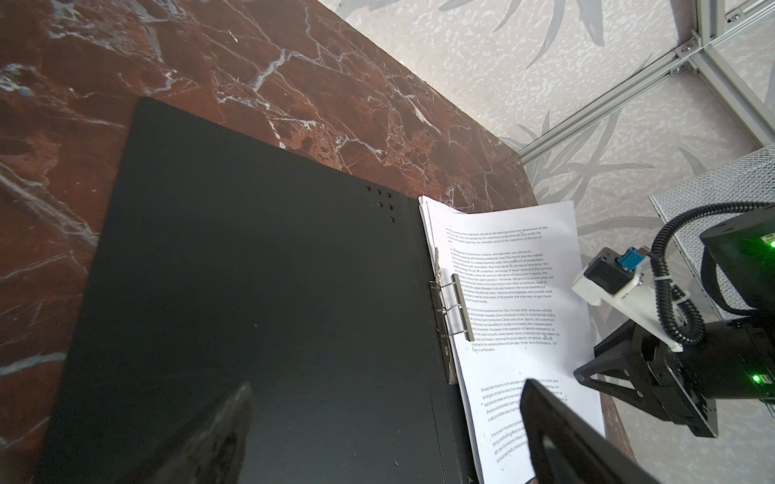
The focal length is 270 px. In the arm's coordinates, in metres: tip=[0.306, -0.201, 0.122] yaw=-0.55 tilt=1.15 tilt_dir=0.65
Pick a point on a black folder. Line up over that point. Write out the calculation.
Black folder: at (262, 273)
Spot straight below the gripper: (269, 407)
Error right in the picture ≈ -0.021 m
Error up in the picture ≈ 0.077 m
Picture right, in the arm's axes = (cos(yaw), sin(yaw)) = (cos(-0.55), sin(-0.55)) = (0.853, -0.523)
Picture up, in the arm's axes = (-sin(yaw), cos(yaw)) = (0.523, 0.853)
Move = error right × picture right + error up × picture up = -0.021 × (0.853, -0.523) + 0.077 × (0.523, 0.853) = (0.022, 0.077) m
Target = tip + move = (0.306, -0.201) + (0.022, 0.077) = (0.328, -0.124) m
Distance to move = √(0.022² + 0.077²) = 0.080 m
Lined up before moving (within 0.02 m)? 0.080 ≥ 0.02, so no
